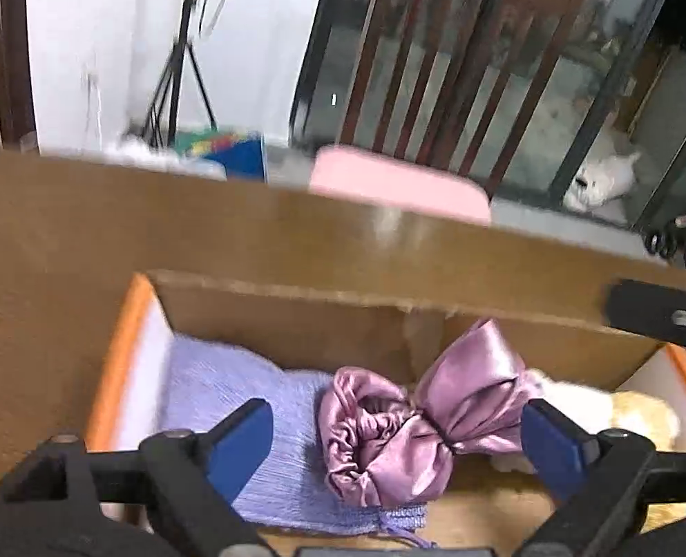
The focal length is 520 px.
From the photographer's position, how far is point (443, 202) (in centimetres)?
98.5

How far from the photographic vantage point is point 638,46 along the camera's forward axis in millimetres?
1598

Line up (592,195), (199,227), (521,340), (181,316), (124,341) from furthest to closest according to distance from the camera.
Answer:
(592,195) → (199,227) → (521,340) → (181,316) → (124,341)

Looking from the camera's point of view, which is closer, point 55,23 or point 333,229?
point 333,229

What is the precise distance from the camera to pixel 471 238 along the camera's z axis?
0.45 meters

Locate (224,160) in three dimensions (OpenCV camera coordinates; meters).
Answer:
(-0.318, -0.311, 1.327)

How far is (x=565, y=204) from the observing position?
6.980ft

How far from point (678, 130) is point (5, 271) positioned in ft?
8.76

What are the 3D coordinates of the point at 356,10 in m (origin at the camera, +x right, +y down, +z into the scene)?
(0.029, -0.923, 1.610)

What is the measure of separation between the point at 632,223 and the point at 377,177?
1821mm

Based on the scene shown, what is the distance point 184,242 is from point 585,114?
197.5 centimetres

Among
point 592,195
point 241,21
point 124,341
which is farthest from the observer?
point 592,195

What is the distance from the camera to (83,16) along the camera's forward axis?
3.480 feet

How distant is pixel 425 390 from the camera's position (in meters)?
0.25

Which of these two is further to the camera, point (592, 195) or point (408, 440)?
point (592, 195)

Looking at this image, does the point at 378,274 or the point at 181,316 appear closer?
the point at 181,316

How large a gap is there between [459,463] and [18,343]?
269 millimetres

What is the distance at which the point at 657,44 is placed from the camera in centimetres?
245.0

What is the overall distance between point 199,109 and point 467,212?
1.08 meters

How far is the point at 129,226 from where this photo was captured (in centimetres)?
35.8

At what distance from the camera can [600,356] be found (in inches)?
11.79

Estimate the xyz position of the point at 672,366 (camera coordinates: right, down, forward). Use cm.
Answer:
(21.9, 6.0, 29.2)

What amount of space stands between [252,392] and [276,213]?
0.20 m
